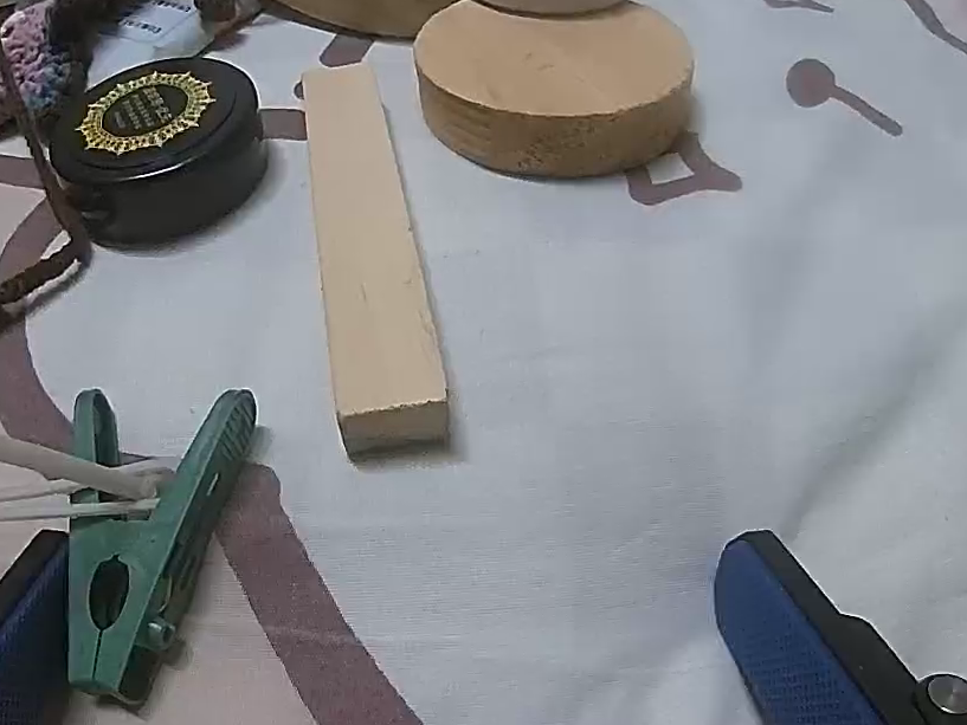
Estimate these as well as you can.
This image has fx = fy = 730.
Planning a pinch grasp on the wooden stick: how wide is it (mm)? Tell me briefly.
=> Approximately 18 mm.
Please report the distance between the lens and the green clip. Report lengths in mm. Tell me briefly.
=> It's about 95 mm away.
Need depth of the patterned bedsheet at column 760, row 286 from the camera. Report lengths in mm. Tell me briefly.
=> Roughly 127 mm from the viewpoint.
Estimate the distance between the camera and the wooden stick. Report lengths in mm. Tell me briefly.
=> Around 124 mm.
